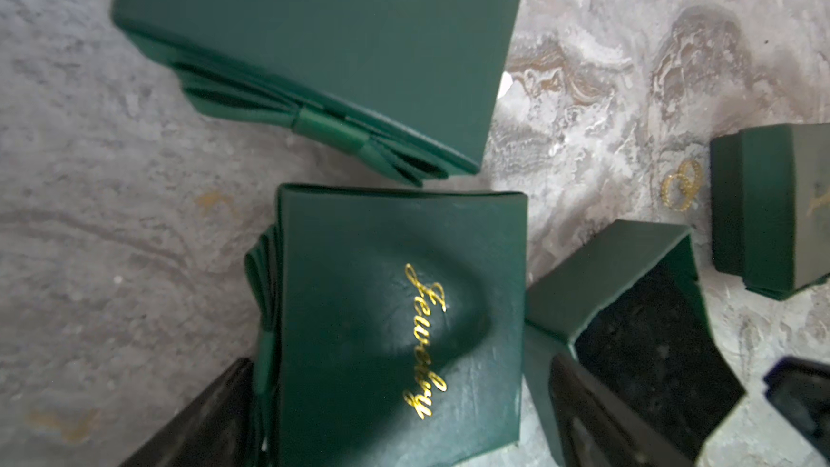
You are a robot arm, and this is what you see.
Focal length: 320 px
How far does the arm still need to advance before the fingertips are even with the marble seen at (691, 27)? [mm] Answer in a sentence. The approach depth from the fingertips to the marble seen at (691, 27) is about 144 mm.
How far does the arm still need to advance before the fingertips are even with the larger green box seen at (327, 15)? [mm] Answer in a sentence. The approach depth from the fingertips to the larger green box seen at (327, 15) is about 13 mm.
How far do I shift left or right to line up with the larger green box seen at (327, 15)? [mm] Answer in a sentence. The arm's lateral step to align the jaws with the larger green box seen at (327, 15) is 16 mm to the left.
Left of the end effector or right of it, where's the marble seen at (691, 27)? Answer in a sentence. To center on the marble seen at (691, 27), the arm must translate right.
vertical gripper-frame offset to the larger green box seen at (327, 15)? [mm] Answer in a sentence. According to the wrist camera, the larger green box seen at (327, 15) sits relative to the claw's center line at 88 mm up.
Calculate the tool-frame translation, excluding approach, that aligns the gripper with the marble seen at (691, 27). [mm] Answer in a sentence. The alignment correction needed for the marble seen at (691, 27) in the end effector's frame is 169 mm to the right and 82 mm up.
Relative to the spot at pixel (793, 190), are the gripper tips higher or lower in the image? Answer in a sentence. The gripper tips are lower in the image.
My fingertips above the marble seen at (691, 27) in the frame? No.
